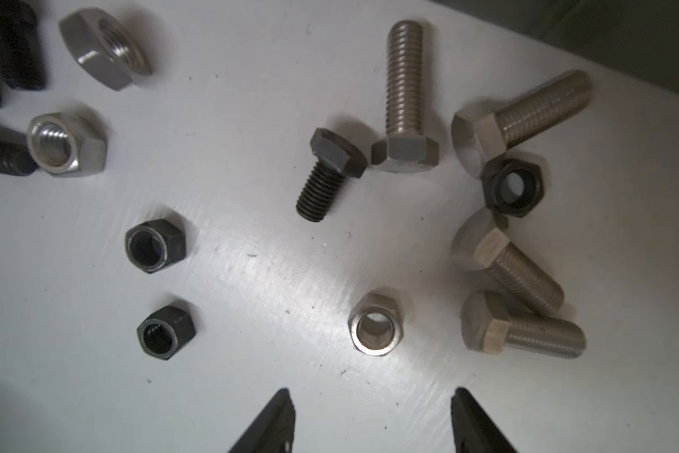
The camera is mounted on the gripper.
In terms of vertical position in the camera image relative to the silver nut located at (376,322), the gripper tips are further down.
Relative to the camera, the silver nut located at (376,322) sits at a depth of 137 mm.
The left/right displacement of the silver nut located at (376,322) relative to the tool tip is 4 mm right.
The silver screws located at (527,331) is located 74 mm from the end effector's fingertips.
